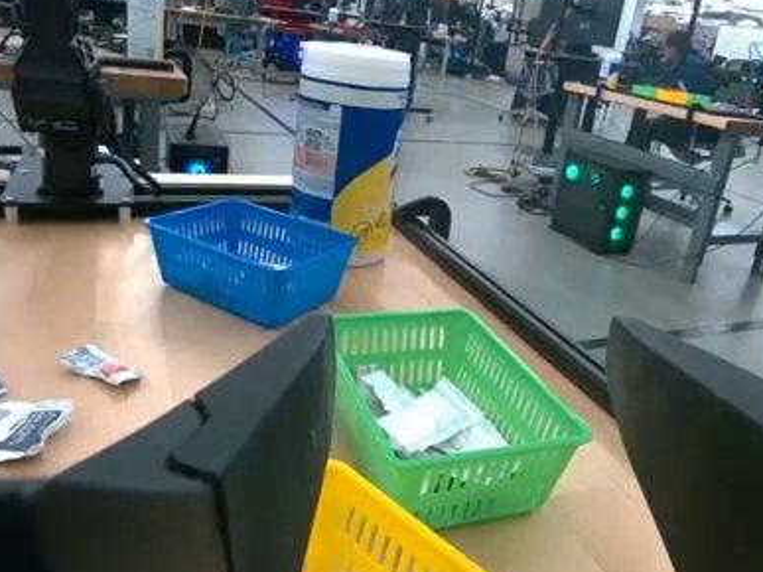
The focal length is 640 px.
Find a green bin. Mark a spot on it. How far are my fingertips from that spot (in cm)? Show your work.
Where the fingertips would meet: pixel (466, 358), depth ≈ 10.9 cm
Green bin: pixel (456, 490), depth ≈ 33.6 cm
Forward = object depth - fingertip depth = 33.6 - 10.9 = 22.7 cm
Right of the fingertips ≈ 1.7 cm
Down from the fingertips ≈ 10.8 cm
Total distance = √(forward² + right² + down²) = √(22.7² + 1.7² + 10.8²) = 25.2 cm
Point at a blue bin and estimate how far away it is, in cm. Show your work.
Position in the image: (269, 286)
Edges: (150, 227), (335, 289)
Size in pixels = √((335 - 150)² + (289 - 227)²) = 195 px
Actual size ≈ 16.6 cm
Depth = focal length · actual size / size in pixels = 640 · 16.6 / 195 = 54.5 cm
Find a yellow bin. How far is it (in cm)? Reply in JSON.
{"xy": [377, 559], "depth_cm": 26.5}
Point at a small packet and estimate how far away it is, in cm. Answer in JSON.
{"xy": [89, 361], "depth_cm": 44.4}
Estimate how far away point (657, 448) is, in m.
0.086
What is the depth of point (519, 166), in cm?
394.0
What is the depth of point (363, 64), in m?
0.600
